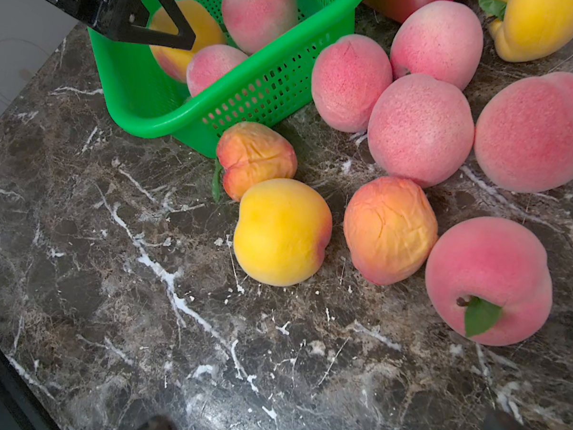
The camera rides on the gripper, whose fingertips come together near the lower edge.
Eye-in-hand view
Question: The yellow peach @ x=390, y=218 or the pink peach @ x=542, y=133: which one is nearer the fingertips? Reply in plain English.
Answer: The closer one is the yellow peach.

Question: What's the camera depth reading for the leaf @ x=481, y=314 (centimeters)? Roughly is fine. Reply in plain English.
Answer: Estimated at 18 centimeters.

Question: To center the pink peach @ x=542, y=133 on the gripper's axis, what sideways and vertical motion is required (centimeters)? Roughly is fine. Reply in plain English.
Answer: It's 14 centimeters right and 6 centimeters up in the gripper's frame.

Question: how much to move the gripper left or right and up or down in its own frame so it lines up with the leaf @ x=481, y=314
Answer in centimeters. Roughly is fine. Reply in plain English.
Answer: The alignment correction needed for the leaf @ x=481, y=314 in gripper coordinates is 9 centimeters right and 3 centimeters down.

